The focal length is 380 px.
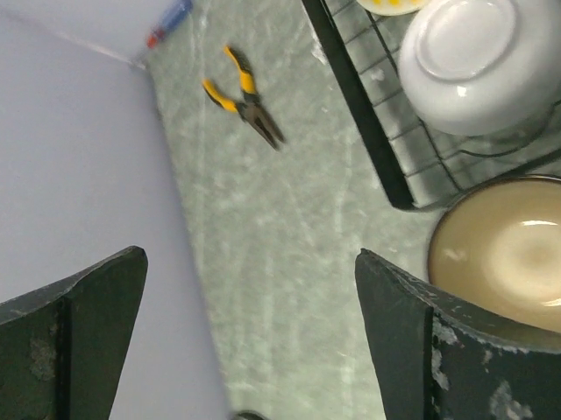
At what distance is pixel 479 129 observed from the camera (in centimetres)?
27.2

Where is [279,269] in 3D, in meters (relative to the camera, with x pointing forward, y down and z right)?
(0.433, 0.068, -0.002)

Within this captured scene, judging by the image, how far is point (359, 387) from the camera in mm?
366

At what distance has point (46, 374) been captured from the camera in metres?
0.080

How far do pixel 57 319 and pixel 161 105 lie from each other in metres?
0.556

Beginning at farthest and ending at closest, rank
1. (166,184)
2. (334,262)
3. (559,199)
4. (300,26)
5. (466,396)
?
(166,184) > (300,26) > (334,262) > (559,199) > (466,396)

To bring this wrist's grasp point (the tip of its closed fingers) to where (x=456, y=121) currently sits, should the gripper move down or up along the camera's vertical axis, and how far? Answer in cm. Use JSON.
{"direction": "up", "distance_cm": 8.0}

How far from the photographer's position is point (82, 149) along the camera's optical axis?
492mm

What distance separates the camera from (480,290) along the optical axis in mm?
262

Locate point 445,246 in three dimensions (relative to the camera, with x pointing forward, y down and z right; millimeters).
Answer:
(258, 24, 110)

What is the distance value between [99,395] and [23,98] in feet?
1.587

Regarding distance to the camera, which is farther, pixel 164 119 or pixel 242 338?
pixel 164 119

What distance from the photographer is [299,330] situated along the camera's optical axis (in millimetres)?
413

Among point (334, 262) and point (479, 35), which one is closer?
point (479, 35)

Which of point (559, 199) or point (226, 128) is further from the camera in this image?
point (226, 128)

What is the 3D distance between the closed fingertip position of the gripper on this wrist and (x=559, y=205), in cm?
20.1

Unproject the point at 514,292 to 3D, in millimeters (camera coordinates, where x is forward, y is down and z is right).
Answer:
(261, 56, 159)

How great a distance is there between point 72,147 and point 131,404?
0.324m

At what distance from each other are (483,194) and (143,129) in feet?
1.638

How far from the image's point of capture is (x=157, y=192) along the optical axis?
55.2 cm

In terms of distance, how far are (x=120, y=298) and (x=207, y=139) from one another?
1.375 feet

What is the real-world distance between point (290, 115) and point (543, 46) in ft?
0.809

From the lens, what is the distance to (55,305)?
3.34 inches

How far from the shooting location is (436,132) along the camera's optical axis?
13.03 inches

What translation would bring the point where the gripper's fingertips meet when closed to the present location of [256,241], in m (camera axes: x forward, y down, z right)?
(0.308, 0.020, -0.017)

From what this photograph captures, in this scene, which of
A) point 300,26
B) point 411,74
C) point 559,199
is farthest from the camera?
point 300,26

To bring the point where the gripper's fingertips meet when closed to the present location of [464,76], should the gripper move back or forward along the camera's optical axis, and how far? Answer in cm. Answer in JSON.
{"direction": "forward", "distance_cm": 9.7}
